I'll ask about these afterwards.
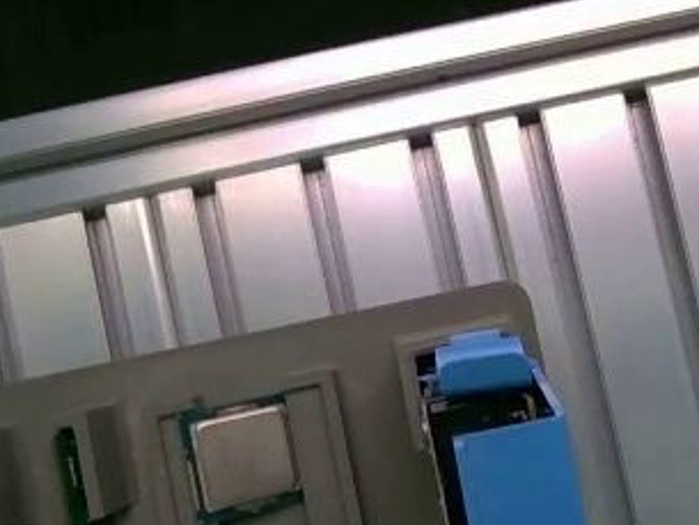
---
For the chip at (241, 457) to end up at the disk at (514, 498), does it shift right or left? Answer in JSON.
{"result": "right"}
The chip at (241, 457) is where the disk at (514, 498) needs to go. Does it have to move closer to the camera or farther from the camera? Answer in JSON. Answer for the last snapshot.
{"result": "farther"}
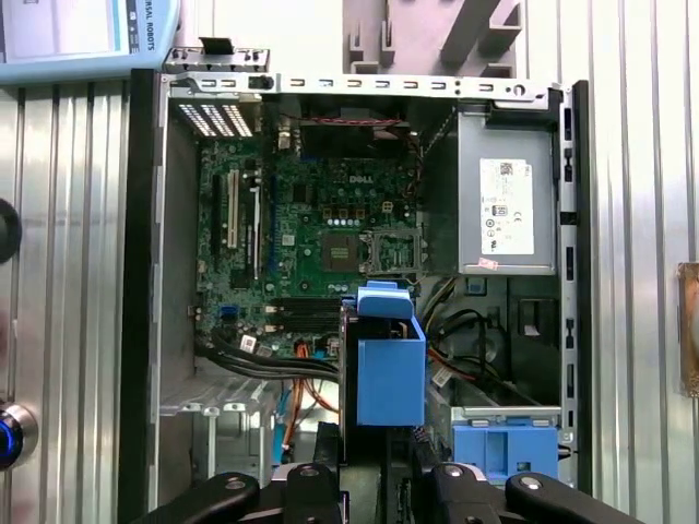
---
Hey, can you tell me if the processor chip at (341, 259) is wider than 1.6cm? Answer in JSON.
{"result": true}
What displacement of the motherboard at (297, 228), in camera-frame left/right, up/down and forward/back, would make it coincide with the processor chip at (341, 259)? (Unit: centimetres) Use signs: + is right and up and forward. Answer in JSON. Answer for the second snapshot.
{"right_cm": 4.9, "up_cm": -3.4, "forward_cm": -0.2}
